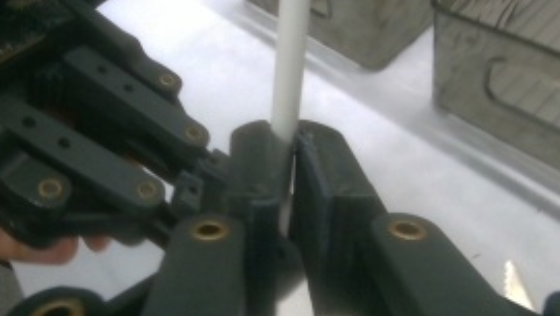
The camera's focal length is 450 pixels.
the spot at pixel <478, 75> depth (from camera) = 22.6 cm
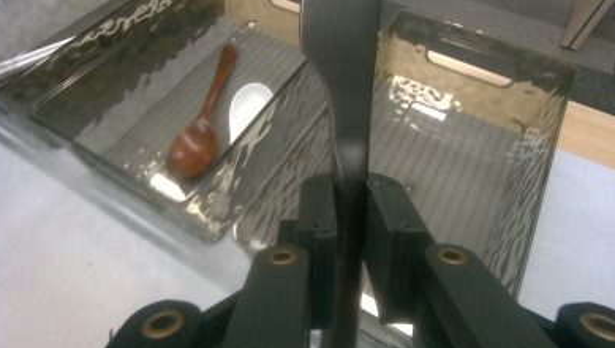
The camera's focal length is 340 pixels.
the spot at pixel <49, 149> depth (from camera) = 33.4 cm
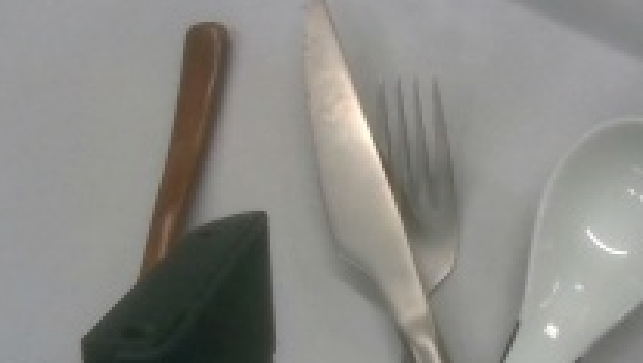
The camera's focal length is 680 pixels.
the spot at pixel <619, 29> depth (from camera) = 21.5 cm
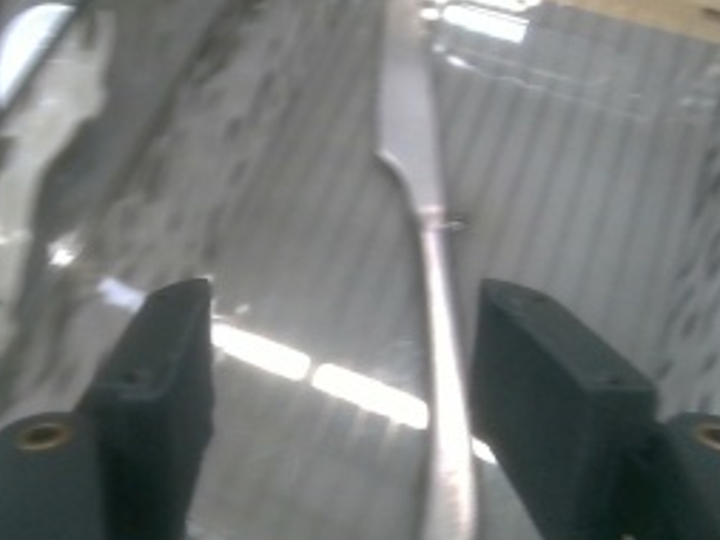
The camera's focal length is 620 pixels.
the spot at pixel <681, 308> depth (from camera) = 20.6 cm
